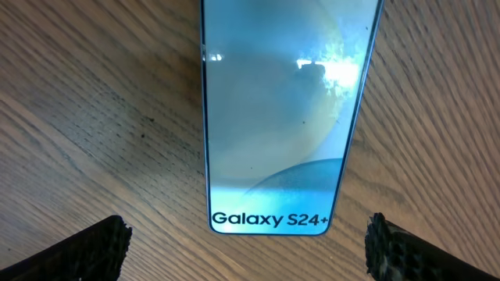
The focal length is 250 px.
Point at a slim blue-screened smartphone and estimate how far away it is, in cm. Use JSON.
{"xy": [287, 47], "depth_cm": 10.9}
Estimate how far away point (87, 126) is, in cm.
13.5
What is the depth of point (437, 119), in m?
0.14
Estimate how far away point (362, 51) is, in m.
0.11
